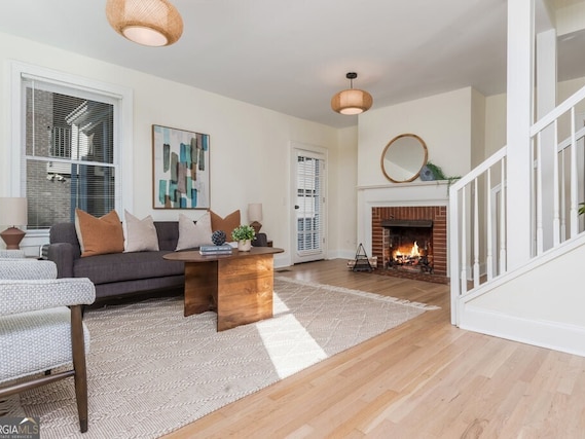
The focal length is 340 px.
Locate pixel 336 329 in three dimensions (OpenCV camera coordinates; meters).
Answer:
(0.34, 0.84, 2.62)

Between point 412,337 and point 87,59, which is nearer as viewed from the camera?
point 412,337

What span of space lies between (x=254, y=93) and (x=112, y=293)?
3228mm

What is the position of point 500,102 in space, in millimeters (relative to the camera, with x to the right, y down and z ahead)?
(3038, -1712, 4944)

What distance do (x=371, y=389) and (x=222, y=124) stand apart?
4253 millimetres

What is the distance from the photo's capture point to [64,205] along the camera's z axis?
383 cm

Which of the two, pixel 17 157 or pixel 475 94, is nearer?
pixel 17 157

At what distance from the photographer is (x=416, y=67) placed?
4.01 m

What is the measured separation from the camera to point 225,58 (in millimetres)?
3846

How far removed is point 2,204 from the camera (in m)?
3.15

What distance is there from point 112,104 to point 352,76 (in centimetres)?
291

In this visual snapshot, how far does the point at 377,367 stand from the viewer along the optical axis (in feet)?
6.47

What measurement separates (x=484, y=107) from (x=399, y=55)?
2.18 m

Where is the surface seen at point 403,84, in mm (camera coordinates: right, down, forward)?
(1480, -1791, 4541)

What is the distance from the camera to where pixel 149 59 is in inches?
153

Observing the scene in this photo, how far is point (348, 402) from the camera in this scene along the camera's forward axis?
1610 mm

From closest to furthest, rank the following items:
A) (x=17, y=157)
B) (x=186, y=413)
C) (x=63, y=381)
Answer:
(x=186, y=413)
(x=63, y=381)
(x=17, y=157)

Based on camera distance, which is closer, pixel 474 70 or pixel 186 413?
pixel 186 413

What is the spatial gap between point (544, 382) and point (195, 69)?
4.33m

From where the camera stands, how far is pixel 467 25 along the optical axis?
311 centimetres

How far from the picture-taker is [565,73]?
4.25m

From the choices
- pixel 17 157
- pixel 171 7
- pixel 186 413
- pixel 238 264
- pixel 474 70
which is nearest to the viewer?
pixel 186 413

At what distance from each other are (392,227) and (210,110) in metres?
3.27
